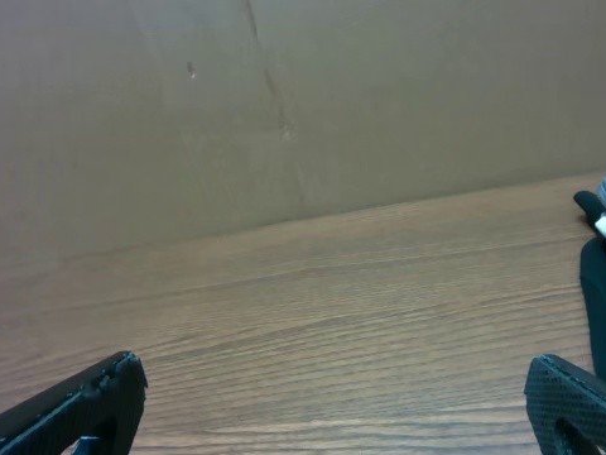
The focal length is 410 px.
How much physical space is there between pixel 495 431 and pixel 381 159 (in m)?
0.41

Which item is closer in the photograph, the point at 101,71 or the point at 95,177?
the point at 101,71

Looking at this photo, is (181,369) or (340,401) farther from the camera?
(181,369)

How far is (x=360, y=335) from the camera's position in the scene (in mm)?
379

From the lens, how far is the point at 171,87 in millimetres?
585

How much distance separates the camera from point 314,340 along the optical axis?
0.39 meters

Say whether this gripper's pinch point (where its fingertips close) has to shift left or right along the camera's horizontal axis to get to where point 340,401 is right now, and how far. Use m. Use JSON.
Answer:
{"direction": "right", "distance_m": 0.022}

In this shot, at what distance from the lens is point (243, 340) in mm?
416

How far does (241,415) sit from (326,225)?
1.090 feet

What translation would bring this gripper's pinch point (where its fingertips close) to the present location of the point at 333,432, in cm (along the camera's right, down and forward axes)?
(1.5, 11.3, 19.9)

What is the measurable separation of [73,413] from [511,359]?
0.32m

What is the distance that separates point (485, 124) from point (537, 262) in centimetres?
23.6

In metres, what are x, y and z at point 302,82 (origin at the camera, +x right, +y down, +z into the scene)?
(0.000, -0.199, 0.564)

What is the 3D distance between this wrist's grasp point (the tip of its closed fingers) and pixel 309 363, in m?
0.28

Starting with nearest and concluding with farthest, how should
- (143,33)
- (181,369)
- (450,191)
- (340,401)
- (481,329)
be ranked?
(340,401) < (481,329) < (181,369) < (143,33) < (450,191)

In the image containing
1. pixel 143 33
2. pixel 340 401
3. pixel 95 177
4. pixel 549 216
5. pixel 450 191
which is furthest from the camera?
pixel 95 177

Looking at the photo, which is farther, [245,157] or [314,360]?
[245,157]

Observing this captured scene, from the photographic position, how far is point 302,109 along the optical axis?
1.906 feet

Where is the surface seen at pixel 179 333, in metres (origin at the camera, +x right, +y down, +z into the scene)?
(-0.132, 0.114, 0.456)

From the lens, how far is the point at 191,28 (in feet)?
1.79

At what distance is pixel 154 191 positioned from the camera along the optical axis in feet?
2.18

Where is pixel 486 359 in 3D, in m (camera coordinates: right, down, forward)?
(0.146, 0.105, 0.314)

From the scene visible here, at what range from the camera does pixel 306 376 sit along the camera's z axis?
13.81 inches

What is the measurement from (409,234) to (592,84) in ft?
1.04

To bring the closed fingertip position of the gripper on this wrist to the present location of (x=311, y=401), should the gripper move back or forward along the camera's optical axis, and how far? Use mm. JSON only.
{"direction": "forward", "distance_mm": 231}

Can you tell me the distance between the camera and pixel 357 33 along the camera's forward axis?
1.729ft

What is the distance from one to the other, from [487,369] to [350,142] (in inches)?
14.95
